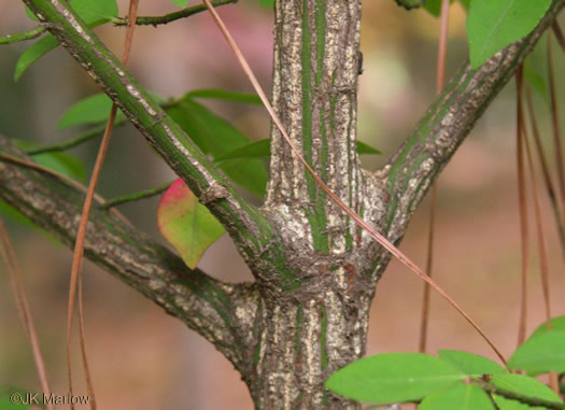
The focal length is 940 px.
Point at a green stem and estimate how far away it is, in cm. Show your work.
Pixel: (137, 196)
Edge pixels: (102, 206), (170, 185)
Apparent size = √((170 − 102)² + (206 − 185)²) = 71 px
True size ≈ 2.5 cm
Distance from the camera = focal length × true size ÷ apparent size = 940 × 2.5 ÷ 71 = 33.1 cm
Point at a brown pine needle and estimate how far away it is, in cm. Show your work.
Pixel: (522, 216)
Edge pixels: (520, 66), (522, 341)
Apparent size = √((522 − 520)² + (341 − 66)²) = 275 px
True size ≈ 10.4 cm
Distance from the camera = focal length × true size ÷ apparent size = 940 × 10.4 ÷ 275 = 35.5 cm
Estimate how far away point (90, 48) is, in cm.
26.1
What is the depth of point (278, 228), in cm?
28.9
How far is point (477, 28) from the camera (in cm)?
26.3
